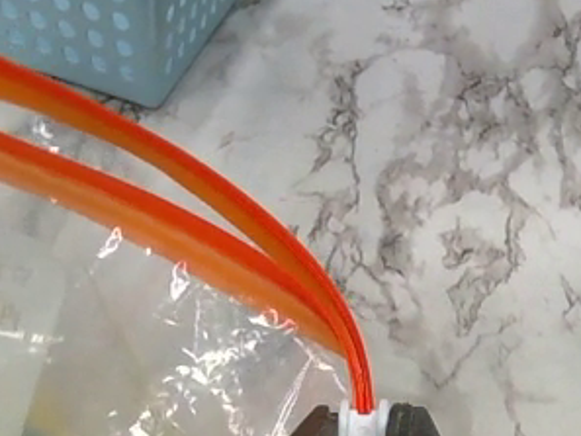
1. Point <556, 143> closer than point <452, 276>? (yes/no)
no
2. Which one is less deep in the scene, point <214, 87> or point <392, 290>?
point <392, 290>
3. How far is point <306, 241> from me, looking through this camera (mm)? Leave out the unit.
389
4. I wonder if point <396, 331> is further away from the camera than point <65, 49>. (yes/no)
no
5. Please compute the straight-line distance between point <452, 276> and point <392, 290>. Measure in mm. Leave out the unit.
34
